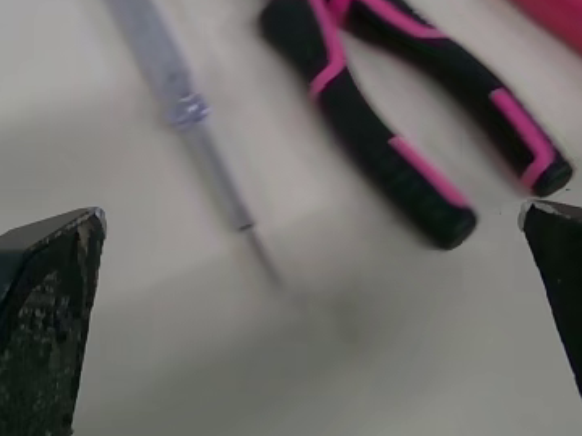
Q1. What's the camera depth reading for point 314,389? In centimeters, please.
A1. 14.0 centimetres

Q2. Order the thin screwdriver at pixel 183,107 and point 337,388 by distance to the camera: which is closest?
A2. Point 337,388

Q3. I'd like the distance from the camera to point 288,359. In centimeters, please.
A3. 14.3 centimetres

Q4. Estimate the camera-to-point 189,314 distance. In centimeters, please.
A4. 14.4 centimetres

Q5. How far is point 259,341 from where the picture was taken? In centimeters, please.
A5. 14.4 centimetres

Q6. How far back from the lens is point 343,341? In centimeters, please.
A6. 14.7 centimetres

